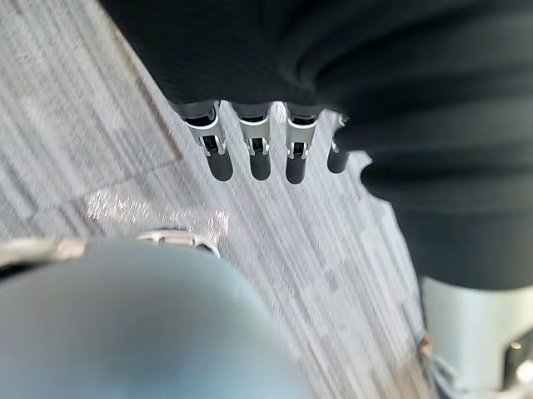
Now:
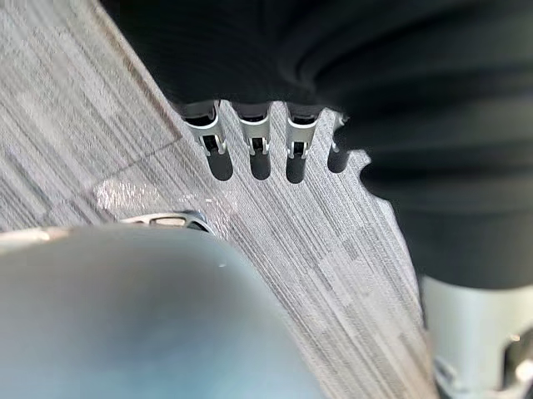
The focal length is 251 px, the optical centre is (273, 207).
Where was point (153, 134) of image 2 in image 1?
[155, 151]
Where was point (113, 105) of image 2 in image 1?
[120, 120]
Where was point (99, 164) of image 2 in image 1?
[95, 173]
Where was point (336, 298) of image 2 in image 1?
[313, 328]
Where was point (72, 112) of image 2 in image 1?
[76, 121]
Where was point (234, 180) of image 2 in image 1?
[227, 203]
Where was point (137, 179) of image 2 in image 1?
[132, 192]
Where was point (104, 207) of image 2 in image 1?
[93, 216]
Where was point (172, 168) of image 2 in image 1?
[169, 185]
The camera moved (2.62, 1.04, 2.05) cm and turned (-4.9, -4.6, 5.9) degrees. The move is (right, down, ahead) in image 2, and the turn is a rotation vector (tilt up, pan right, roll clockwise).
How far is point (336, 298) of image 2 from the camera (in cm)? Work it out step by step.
Match in image 1: (313, 328)
Lens distortion: small
Corrected for the turn = (313, 328) rotated by (4.9, 4.6, -5.9) degrees = (343, 299)
Disparity in x = 343 - 336 = 7 px, too small to triangulate
Depth ≈ 67.6 cm
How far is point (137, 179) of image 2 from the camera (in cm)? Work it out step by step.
Match in image 1: (132, 192)
Lens distortion: small
Corrected for the turn = (132, 192) rotated by (4.9, 4.6, -5.9) degrees = (155, 185)
Disparity in x = 155 - 137 = 18 px
Pixels from centre = 155 - 273 = -118 px
Depth = (focal length × move right - pixels from centre × move ahead) / disparity = (251 × 2.62 - (-118) × 2.05) / 18 = (657.62 - (-241.9)) / 18 = 899.52 / 18 = 50.0 cm
